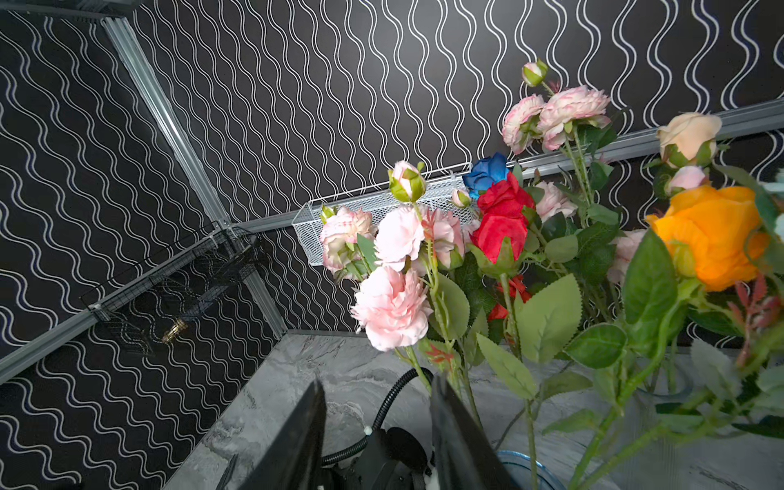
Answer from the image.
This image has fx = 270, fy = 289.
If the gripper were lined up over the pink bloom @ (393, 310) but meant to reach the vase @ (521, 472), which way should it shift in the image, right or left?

Right

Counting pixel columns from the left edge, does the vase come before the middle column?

No

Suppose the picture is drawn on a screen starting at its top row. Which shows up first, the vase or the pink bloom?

The pink bloom

